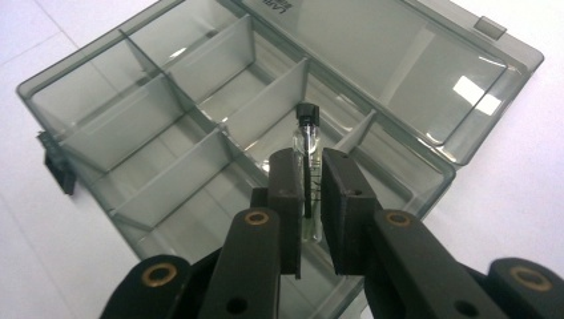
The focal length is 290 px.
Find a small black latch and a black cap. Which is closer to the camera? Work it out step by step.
Small black latch: pixel (57, 170), depth ≈ 16.8 cm
Black cap: pixel (306, 109), depth ≈ 9.4 cm
Depths: 9.4 < 16.8
Closer: black cap
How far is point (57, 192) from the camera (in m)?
0.175
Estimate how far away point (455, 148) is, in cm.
18.3
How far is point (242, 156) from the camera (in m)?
0.150
